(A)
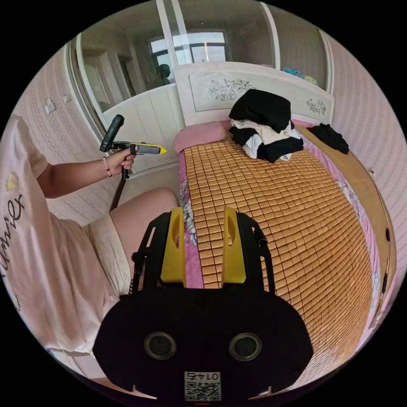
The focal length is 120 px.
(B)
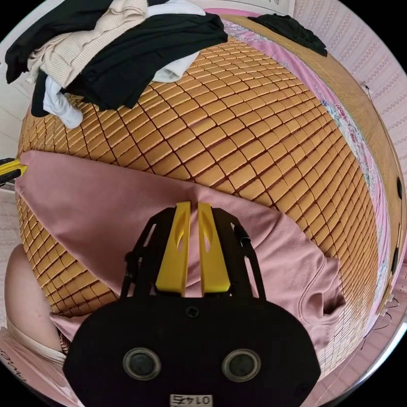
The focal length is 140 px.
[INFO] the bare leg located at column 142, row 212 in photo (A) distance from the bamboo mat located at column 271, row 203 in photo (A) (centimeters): 42.8
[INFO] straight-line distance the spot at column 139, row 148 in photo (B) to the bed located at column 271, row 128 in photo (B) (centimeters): 20.4
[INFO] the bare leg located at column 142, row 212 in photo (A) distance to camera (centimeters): 33.5
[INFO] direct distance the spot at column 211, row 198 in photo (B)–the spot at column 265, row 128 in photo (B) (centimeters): 14.5
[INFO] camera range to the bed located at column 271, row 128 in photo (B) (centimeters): 19.0
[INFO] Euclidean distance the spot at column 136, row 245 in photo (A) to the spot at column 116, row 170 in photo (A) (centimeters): 24.0
